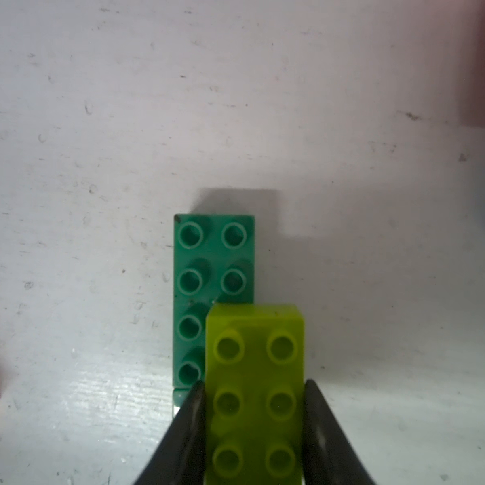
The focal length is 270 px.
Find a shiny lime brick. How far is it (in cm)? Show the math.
Location: (254, 339)
Edge pixels: (206, 394), (303, 394)
Apparent size = 303 − 206 = 97 px
Physical size ≈ 3.0 cm
Distance = focal length × physical size ÷ apparent size = 270 × 3.0 ÷ 97 = 8.4 cm
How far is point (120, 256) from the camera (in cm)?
11.2
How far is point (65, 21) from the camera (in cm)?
10.7
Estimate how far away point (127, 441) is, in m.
0.115
